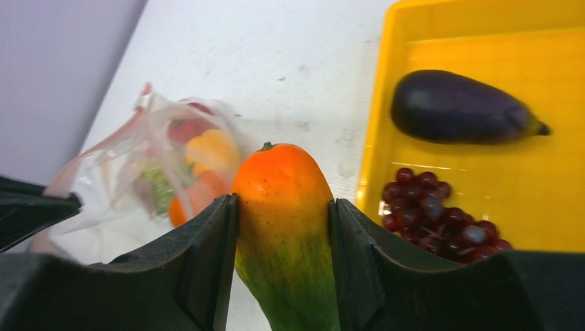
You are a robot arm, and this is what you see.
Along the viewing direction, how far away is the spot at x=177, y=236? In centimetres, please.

The camera is 9.1 cm from the spot at x=177, y=236.

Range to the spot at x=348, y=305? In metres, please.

0.098 m or so.

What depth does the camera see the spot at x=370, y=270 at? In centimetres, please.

It's 7.3 cm away.

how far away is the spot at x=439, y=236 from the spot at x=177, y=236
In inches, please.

The distance is about 10.2 in.

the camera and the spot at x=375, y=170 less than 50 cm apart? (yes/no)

Yes

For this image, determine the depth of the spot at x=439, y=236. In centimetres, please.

It's 27.8 cm away.

